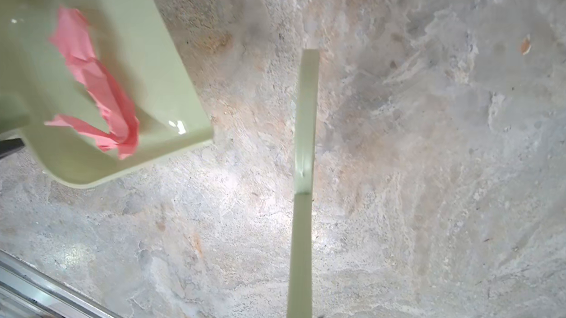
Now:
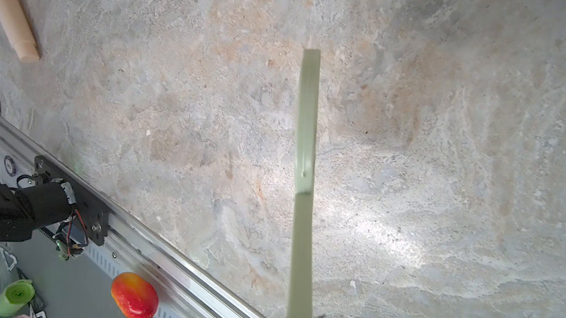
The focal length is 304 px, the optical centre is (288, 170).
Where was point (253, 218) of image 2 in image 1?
[190, 270]
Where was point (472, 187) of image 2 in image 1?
[399, 254]
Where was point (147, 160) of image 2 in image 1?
[44, 201]
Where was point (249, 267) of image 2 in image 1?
[184, 316]
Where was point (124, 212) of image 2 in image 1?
[9, 257]
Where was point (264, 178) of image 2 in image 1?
[203, 233]
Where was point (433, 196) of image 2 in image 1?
[368, 259]
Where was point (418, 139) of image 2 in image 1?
[358, 211]
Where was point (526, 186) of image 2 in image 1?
[439, 255]
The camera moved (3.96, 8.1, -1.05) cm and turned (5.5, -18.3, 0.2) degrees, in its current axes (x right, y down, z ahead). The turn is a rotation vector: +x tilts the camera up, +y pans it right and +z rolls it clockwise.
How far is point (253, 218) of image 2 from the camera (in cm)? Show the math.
Match in image 1: (190, 270)
Lens distortion: small, but non-square pixels can throw off triangulation
Depth by eye ≈ 34.0 cm
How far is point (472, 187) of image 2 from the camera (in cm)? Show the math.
Match in image 1: (399, 254)
Lens distortion: small, but non-square pixels can throw off triangulation
Depth by eye ≈ 23.0 cm
